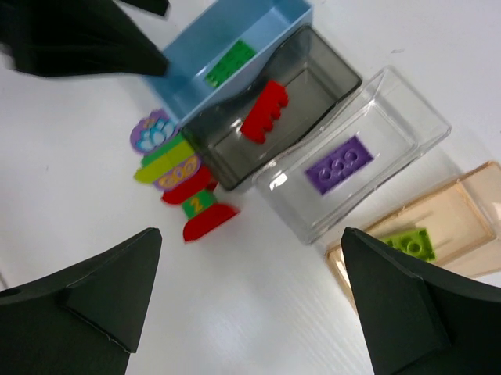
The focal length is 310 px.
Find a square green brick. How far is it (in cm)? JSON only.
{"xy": [204, 198], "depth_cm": 32.4}
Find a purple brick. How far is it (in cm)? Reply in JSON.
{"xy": [350, 156], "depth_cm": 31.1}
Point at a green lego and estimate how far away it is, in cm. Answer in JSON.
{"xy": [240, 52], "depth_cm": 34.9}
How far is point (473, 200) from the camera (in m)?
0.305
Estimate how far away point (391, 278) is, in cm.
9.8
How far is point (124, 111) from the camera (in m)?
0.383
